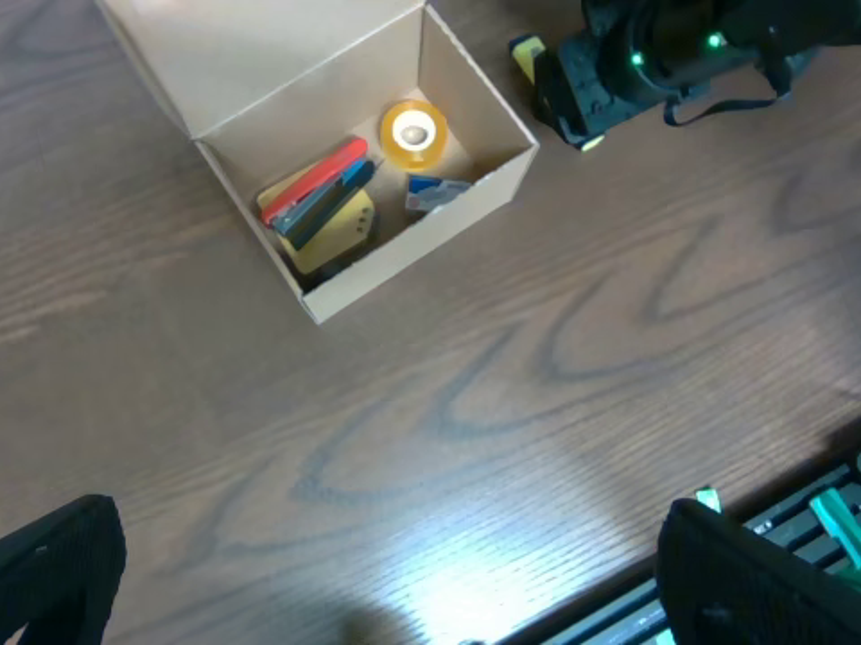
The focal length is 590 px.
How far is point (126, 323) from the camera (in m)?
0.473
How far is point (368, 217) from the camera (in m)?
0.472
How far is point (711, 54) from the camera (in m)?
0.295
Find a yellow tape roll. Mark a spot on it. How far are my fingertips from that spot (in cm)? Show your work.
Where the fingertips would meet: pixel (378, 528), depth ≈ 9.5 cm
Yellow tape roll: pixel (413, 126), depth ≈ 48.9 cm
Ahead = object depth − fingertip depth = 48.9 − 9.5 = 39.4 cm
Right of the fingertips ≈ 2.5 cm
Down from the fingertips ≈ -19.9 cm
Distance = √(ahead² + right² + down²) = √(39.4² + 2.5² + (-19.9)²) = 44.2 cm
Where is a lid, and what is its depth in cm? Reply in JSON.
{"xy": [223, 47], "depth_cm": 41.2}
